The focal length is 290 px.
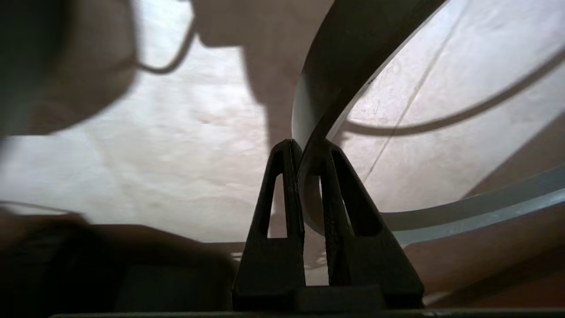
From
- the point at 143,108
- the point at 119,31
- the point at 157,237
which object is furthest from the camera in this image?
the point at 157,237

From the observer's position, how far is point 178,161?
0.31 m

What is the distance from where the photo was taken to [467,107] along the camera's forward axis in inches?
10.79

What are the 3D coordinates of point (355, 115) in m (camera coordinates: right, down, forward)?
(0.070, -0.043, 0.275)

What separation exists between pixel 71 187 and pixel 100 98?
0.534 feet

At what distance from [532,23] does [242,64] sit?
216 millimetres

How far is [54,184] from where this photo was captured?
32.8 cm

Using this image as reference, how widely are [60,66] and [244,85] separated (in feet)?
0.45

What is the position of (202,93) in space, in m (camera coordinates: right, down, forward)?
(-0.069, -0.057, 0.242)

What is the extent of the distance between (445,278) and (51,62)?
38.72 inches

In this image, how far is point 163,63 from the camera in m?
0.21

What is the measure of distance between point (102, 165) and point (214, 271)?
303 mm

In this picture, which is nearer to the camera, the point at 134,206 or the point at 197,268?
the point at 134,206

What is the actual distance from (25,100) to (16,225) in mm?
274

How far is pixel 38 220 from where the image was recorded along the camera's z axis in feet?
1.29

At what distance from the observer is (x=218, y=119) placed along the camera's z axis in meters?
0.27

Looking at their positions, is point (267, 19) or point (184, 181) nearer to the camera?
point (267, 19)

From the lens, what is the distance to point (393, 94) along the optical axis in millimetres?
255

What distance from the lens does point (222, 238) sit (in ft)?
1.62

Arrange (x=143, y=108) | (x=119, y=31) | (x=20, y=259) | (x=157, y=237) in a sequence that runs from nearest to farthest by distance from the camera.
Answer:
(x=119, y=31) → (x=143, y=108) → (x=20, y=259) → (x=157, y=237)

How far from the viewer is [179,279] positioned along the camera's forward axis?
463 millimetres

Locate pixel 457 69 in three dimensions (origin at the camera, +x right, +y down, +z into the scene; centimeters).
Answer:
(14.6, -7.6, 23.6)
